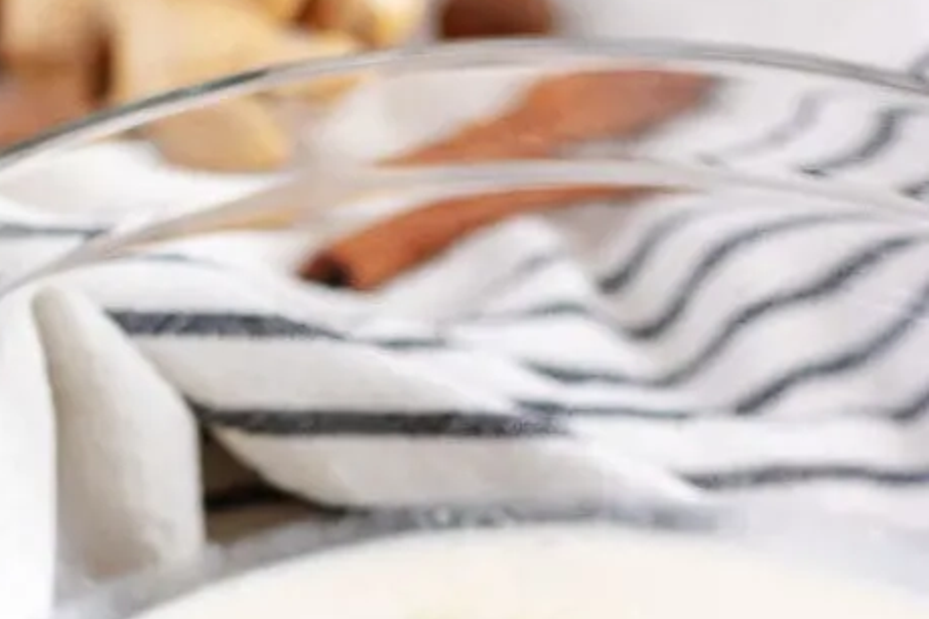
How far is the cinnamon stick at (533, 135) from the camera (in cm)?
106.4
